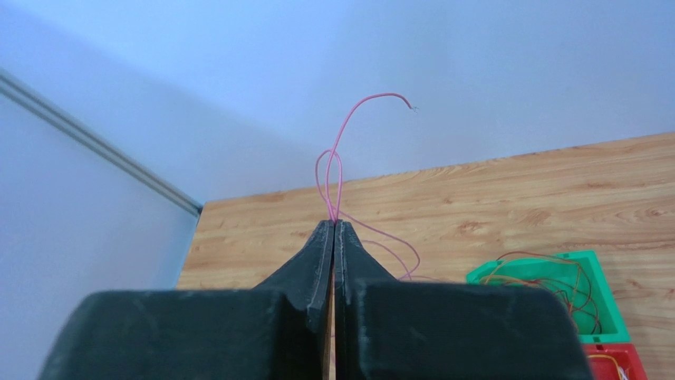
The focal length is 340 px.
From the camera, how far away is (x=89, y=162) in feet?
2.61

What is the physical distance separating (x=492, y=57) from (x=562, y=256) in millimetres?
309

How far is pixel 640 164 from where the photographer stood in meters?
0.58

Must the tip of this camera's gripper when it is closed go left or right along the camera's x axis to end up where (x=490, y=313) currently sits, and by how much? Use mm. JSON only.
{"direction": "right", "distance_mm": 16}

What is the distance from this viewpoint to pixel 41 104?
2.321ft

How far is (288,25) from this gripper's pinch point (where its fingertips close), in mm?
440

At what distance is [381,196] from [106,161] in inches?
26.62

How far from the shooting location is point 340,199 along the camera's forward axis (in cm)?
81.8

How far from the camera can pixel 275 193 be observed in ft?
3.03

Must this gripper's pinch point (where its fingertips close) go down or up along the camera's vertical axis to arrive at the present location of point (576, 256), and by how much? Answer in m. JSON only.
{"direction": "down", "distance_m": 0.079}

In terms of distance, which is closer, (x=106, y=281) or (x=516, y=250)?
(x=516, y=250)

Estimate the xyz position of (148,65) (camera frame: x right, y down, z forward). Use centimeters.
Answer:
(-32.5, -21.8, 59.5)

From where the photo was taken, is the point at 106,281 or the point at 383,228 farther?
the point at 106,281

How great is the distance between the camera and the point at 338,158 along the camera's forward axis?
2.452 ft

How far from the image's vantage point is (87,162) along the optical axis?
0.79 metres

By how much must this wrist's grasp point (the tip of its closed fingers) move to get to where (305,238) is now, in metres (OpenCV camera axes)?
(-0.064, 0.101, 0.652)

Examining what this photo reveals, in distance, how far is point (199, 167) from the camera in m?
0.86

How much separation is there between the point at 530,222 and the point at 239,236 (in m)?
0.67

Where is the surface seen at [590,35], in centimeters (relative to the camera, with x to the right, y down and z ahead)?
(35.1, -20.9, 45.8)

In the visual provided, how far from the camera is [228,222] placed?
944mm

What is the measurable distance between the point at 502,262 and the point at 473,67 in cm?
30.4

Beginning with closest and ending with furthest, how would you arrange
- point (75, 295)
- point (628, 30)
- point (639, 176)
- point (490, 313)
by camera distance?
point (490, 313) < point (628, 30) < point (639, 176) < point (75, 295)

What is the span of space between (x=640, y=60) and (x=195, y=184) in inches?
37.69

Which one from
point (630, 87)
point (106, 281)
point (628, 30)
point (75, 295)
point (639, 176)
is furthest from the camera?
point (106, 281)

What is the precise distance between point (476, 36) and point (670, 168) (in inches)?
15.92

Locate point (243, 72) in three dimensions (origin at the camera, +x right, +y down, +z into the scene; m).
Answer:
(-0.154, -0.201, 0.584)
